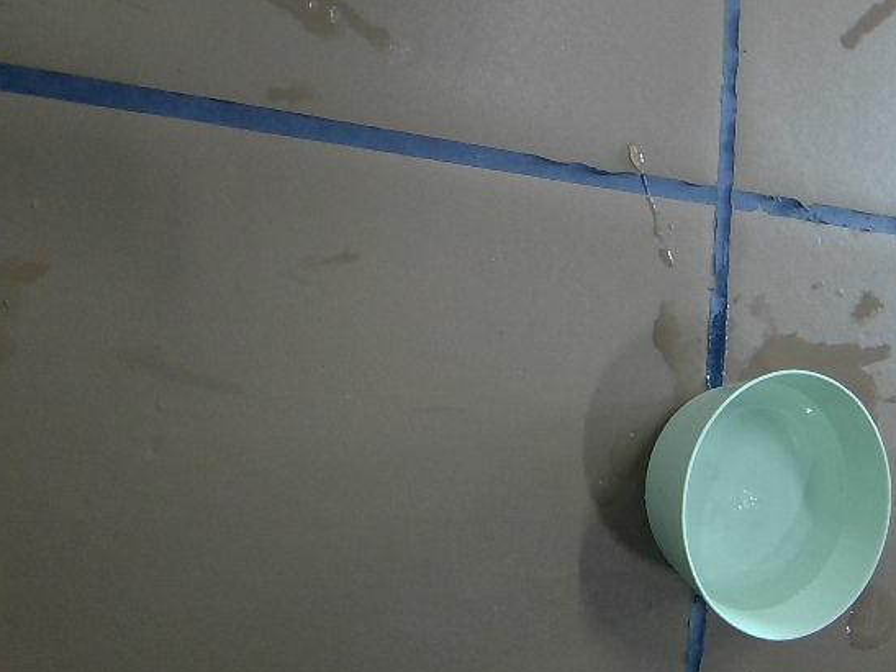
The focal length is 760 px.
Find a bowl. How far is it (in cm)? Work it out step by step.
Pixel: (770, 481)
Edge pixels: (657, 540), (890, 476)
Apparent span = √((890 - 657)² + (540 - 476)²) = 242 px
True span ≈ 11.8 cm
Depth = focal length × true span / apparent span = 760 × 11.8 / 242 = 37.1 cm
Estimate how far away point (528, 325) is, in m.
0.345
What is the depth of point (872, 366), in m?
0.416
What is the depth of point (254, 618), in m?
0.301
